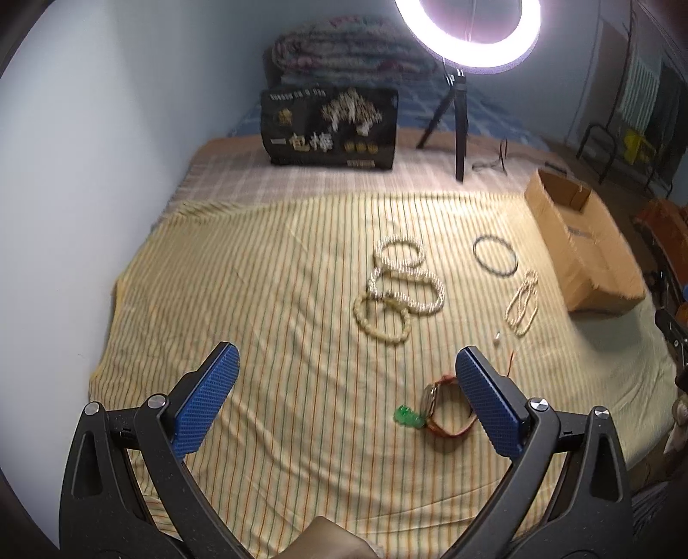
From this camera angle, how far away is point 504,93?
129.5cm

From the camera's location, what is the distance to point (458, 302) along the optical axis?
0.280 meters

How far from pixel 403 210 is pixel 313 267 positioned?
0.521ft

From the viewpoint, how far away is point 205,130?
0.516 meters

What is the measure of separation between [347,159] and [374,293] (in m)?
0.261

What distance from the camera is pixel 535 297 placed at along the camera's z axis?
0.277 metres

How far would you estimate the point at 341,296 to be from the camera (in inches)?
11.41

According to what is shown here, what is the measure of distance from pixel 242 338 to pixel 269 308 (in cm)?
4.5

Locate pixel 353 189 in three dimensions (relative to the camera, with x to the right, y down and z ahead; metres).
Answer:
(0.014, -0.128, 0.405)

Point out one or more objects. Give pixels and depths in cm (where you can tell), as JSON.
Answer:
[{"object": "black tripod", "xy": [459, 110], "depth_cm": 36.8}, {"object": "shallow cardboard box", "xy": [588, 250]}, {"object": "yellow striped sheet", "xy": [267, 302], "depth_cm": 28.5}, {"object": "black printed bag", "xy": [328, 127], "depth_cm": 39.8}, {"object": "red-brown strap", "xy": [446, 410], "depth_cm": 21.4}, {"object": "thin dark bangle", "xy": [494, 255]}]

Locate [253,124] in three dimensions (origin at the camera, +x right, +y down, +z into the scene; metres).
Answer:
(-0.267, -0.425, 0.658)

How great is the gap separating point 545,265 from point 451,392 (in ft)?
0.793

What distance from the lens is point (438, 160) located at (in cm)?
47.2

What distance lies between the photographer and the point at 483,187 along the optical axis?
0.420m

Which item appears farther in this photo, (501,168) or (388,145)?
(501,168)

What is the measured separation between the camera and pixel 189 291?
0.290 meters

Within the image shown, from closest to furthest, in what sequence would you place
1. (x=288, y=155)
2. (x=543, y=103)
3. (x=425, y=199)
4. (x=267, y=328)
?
(x=267, y=328), (x=425, y=199), (x=288, y=155), (x=543, y=103)

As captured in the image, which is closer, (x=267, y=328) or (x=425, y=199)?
(x=267, y=328)
